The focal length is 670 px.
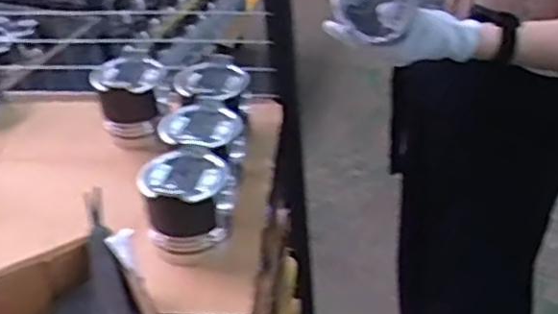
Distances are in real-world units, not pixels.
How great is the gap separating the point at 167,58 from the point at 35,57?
0.213 meters

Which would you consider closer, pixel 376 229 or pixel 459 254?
pixel 459 254

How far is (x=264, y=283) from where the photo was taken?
1.068m

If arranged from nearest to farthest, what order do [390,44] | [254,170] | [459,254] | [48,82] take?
[390,44], [254,170], [48,82], [459,254]

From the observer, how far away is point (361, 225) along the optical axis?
1.878 meters

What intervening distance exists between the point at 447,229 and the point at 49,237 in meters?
0.780

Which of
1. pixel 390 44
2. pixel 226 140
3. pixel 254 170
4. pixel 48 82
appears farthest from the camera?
pixel 48 82

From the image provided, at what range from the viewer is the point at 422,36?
76.0 cm

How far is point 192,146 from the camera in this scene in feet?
2.633

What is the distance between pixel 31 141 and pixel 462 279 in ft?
2.885

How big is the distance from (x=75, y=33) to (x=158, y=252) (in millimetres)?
443

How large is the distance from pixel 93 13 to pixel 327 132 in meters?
1.274

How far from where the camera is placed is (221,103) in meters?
0.878

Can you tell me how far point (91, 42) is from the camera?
1025 mm

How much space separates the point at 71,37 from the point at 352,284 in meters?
1.054

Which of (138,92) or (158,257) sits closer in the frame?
(158,257)

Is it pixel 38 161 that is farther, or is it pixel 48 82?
pixel 48 82

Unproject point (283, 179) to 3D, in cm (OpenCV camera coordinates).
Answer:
(0.8, 3.8, 114.7)

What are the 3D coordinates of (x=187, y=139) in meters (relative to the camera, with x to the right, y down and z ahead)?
(-0.113, -0.021, 0.845)

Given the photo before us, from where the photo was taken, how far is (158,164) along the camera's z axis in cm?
78.4

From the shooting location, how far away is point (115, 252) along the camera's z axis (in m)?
0.654

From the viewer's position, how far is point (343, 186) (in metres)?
2.182

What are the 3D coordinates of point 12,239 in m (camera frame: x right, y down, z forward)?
(-0.318, 0.099, 0.821)
